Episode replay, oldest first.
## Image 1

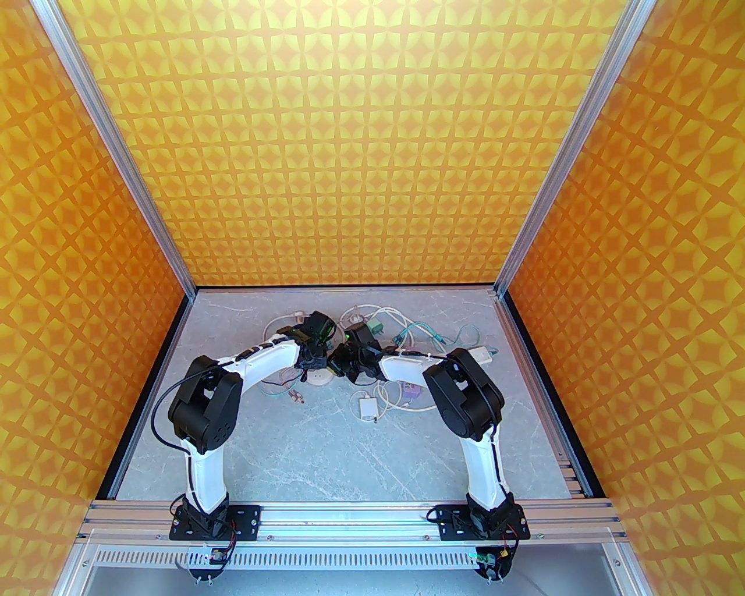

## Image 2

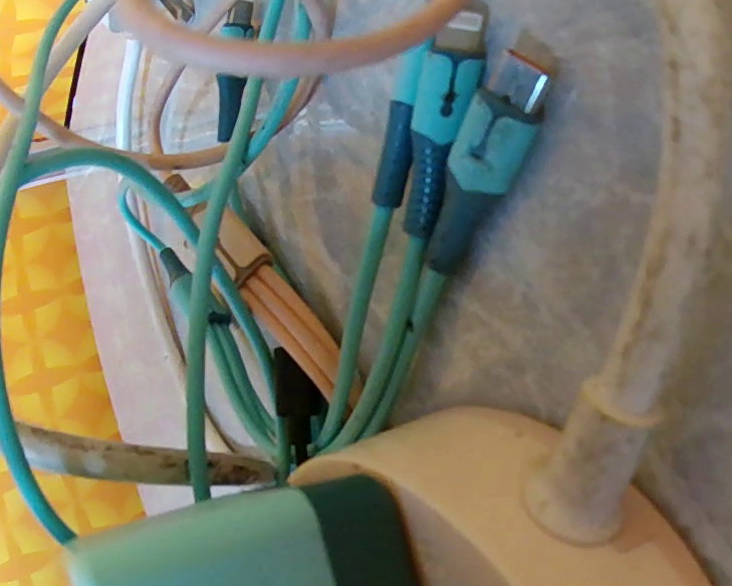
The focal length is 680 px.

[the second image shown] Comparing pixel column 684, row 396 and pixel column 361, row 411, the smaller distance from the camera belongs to pixel column 684, row 396.
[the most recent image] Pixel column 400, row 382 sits 0.128 m from the camera.
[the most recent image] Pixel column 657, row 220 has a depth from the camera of 0.071 m.
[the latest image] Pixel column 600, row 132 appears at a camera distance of 0.084 m.
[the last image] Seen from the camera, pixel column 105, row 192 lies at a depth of 0.391 m.
